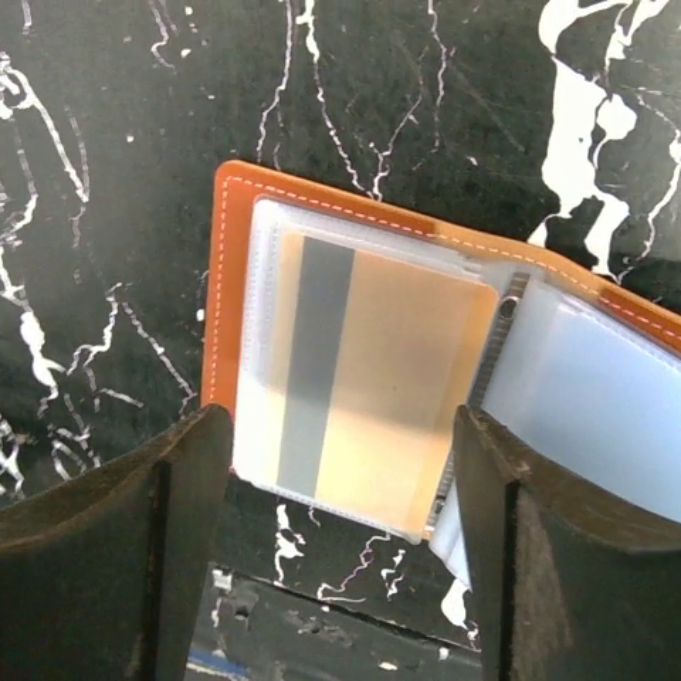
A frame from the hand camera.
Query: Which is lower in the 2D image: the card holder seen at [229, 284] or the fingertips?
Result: the fingertips
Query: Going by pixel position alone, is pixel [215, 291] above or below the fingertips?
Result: above
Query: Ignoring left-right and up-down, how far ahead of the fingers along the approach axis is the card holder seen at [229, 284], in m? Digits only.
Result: 0.040
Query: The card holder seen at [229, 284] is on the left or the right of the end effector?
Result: left
